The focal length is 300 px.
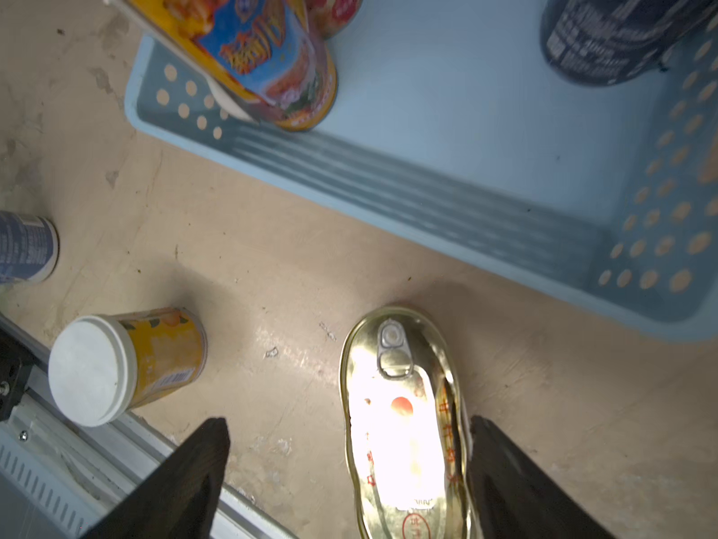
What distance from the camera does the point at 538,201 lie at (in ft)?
0.652

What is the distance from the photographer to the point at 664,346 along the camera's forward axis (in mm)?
183

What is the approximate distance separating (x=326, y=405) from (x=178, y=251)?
7.11 inches

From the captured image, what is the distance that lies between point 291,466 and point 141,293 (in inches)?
7.75

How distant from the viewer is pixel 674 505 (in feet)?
0.590

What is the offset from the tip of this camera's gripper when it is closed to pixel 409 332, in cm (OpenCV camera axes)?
(3.2, -1.6, 8.2)

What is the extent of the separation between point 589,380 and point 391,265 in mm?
139

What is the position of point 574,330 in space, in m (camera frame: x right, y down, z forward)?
(0.134, 0.036, 0.194)

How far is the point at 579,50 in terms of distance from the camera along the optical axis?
0.171 metres

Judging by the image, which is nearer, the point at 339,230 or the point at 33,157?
the point at 339,230

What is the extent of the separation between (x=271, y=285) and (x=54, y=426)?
0.889 ft

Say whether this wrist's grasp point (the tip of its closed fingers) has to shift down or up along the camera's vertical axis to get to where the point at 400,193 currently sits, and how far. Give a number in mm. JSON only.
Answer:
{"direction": "up", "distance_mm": 101}

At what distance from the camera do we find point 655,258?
140 mm

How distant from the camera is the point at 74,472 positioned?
27.9 cm

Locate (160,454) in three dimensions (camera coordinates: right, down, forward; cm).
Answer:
(-17.5, 15.3, 26.1)

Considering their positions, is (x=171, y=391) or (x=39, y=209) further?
(x=39, y=209)

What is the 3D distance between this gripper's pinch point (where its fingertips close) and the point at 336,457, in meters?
0.154

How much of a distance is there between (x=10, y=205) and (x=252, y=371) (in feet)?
1.138

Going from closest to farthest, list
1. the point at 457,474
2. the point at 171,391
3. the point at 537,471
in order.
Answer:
1. the point at 537,471
2. the point at 457,474
3. the point at 171,391

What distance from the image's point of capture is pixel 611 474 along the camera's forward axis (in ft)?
0.614

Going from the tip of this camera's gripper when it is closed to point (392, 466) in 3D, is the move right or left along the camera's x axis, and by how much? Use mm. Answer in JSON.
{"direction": "right", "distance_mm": 22}

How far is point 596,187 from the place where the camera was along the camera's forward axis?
0.192 meters

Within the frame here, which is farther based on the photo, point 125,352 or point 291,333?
point 291,333

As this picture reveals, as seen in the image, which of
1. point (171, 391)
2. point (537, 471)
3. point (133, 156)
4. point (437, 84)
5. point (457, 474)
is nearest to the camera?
point (537, 471)

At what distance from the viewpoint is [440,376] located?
0.173 metres

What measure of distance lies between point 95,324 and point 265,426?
0.138m

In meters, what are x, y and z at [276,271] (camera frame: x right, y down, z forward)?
(-0.068, 0.002, 0.244)
